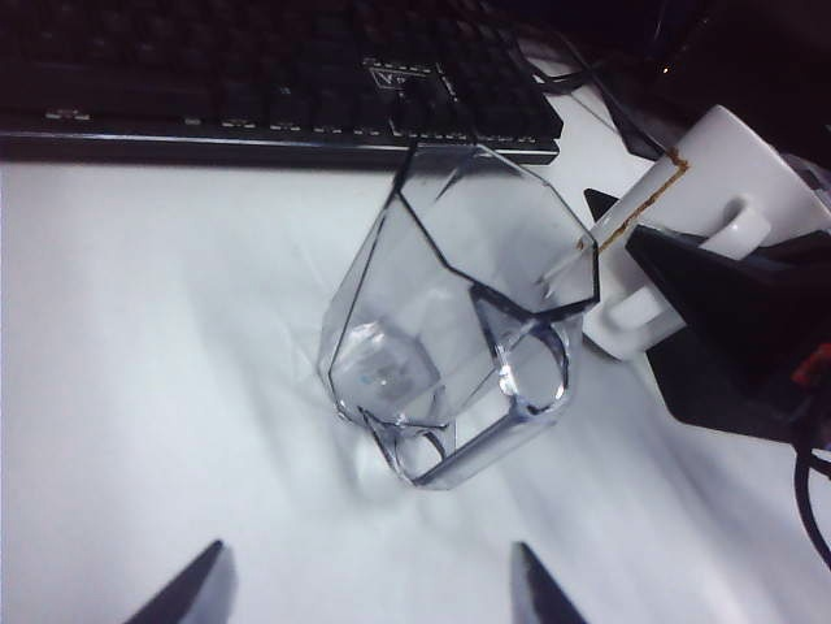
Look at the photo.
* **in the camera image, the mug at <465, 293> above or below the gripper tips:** above
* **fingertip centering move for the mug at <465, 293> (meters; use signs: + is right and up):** (+0.020, +0.001)
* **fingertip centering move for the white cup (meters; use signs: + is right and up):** (+0.138, +0.001)
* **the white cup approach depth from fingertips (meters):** 0.192
